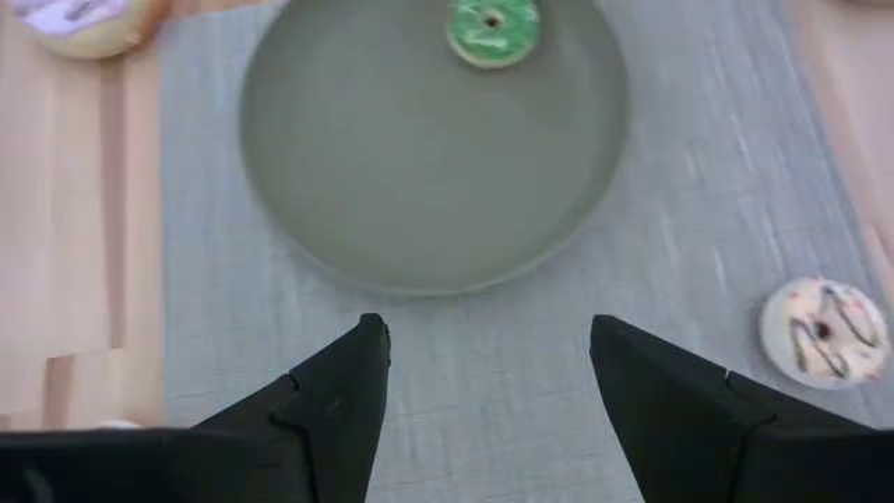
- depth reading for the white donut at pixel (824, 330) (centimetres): 19.7
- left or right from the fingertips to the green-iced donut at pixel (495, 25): right
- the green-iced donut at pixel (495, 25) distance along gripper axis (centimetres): 17.0
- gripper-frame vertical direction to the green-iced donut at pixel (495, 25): up
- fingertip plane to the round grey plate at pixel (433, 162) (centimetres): 14.6
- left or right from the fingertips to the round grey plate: left
